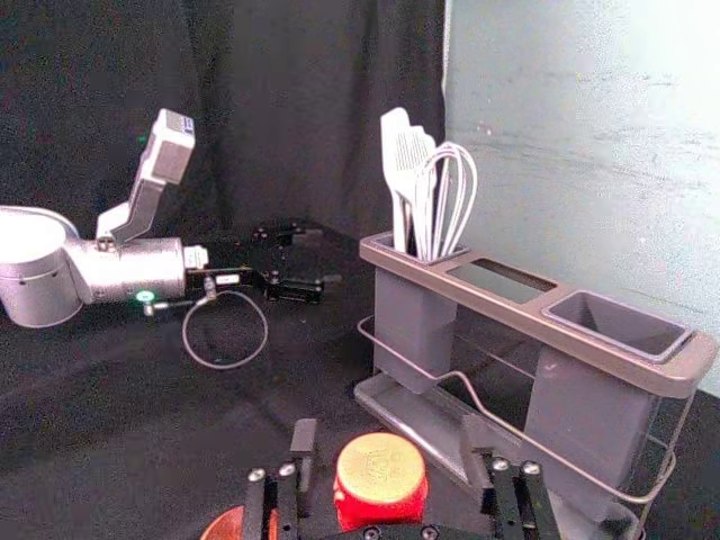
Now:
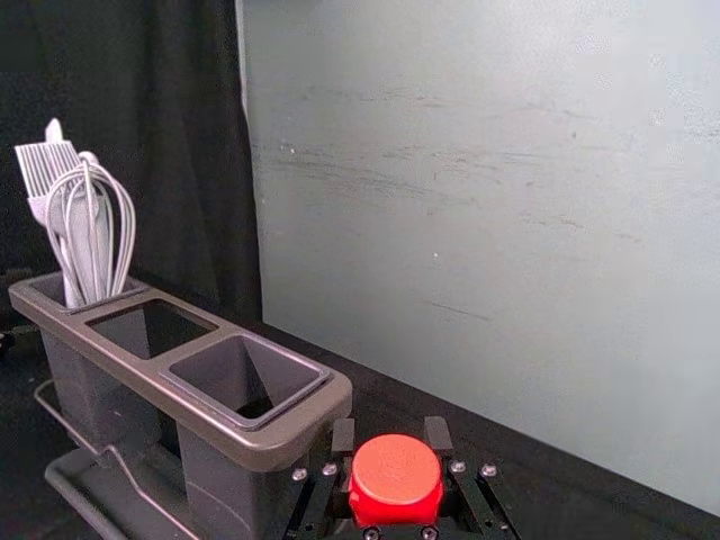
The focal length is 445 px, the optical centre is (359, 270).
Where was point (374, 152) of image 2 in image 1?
[582, 134]
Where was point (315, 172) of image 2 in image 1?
[512, 154]
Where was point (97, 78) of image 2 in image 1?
[325, 68]
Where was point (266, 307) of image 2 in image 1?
hidden
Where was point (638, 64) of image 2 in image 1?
out of view
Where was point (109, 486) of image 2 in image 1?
[403, 410]
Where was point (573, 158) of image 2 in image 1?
out of view
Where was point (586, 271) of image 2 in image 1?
out of view
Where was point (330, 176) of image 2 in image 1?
[528, 157]
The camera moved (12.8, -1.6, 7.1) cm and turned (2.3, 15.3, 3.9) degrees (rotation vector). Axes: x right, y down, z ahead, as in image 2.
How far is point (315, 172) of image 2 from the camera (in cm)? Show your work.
In image 1: (512, 154)
Lens distortion: small
Corrected for the turn = (512, 154) rotated by (-2.3, -15.3, -3.9) degrees = (380, 173)
Shift in x = 380 - 315 = 65 px
Pixels from centre = 380 - 359 = 21 px
Depth = (focal length · move right - pixels from centre · move ahead) / shift = (445 · 12.8 - 21 · 7.1) / 65 = (5696 - 149.1) / 65 = 5546.9 / 65 = 85.3 cm
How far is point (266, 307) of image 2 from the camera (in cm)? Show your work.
In image 1: hidden, so can't triangulate
Estimated depth ≈ 105.3 cm
